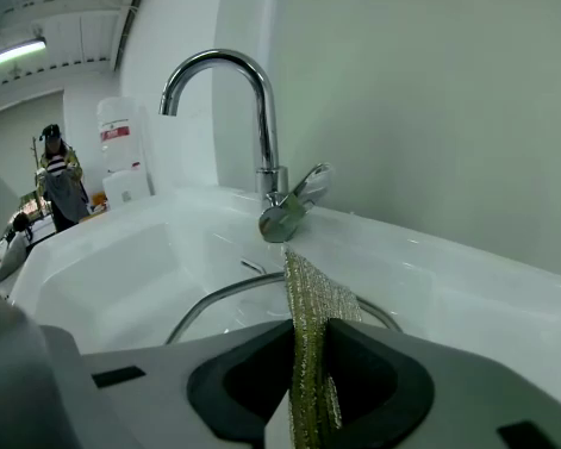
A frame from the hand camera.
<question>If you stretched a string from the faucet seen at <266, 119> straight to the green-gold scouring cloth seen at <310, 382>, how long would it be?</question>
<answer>25.4 cm</answer>
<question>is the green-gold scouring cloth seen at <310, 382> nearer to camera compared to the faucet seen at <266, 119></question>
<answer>yes</answer>
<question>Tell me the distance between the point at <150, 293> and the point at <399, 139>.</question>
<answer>59.7 cm</answer>
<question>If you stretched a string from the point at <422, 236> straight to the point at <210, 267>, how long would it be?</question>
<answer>36.4 cm</answer>
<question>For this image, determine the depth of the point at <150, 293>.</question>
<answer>34.9 cm</answer>
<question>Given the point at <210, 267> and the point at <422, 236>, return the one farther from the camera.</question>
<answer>the point at <210, 267></answer>
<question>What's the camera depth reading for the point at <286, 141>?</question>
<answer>45.2 cm</answer>
